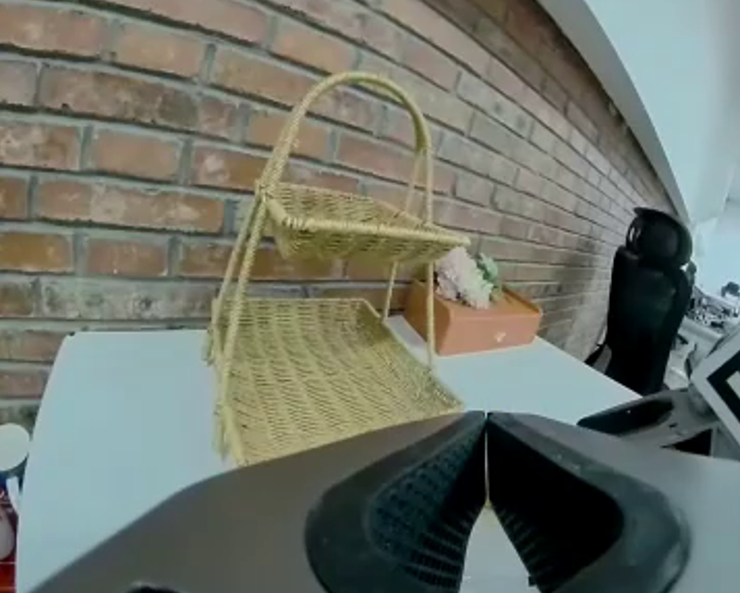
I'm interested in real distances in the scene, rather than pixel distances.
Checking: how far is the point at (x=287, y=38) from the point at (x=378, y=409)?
45.4 cm or so.

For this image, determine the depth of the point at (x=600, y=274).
114.1 cm.

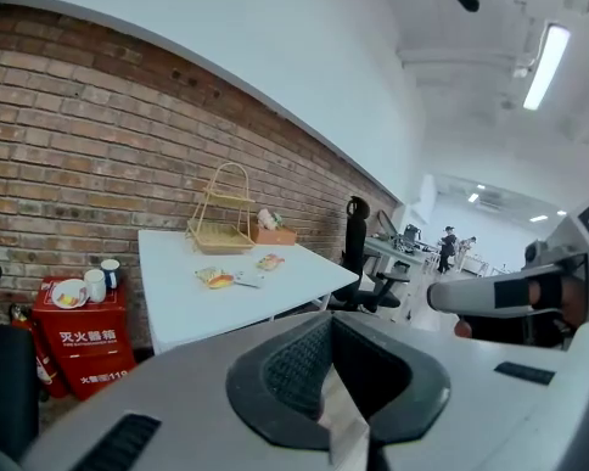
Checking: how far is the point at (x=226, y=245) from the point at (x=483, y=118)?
369.7 cm or so.

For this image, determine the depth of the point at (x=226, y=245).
66.2 cm.

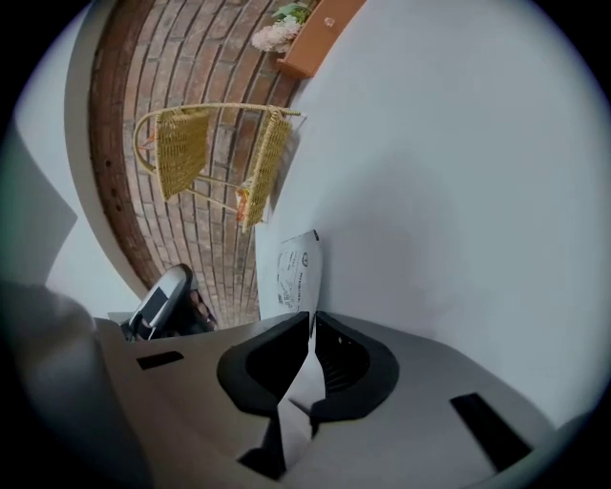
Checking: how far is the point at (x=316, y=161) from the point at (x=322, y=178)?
3.1 cm or so.

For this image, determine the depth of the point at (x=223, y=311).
113.5 cm.

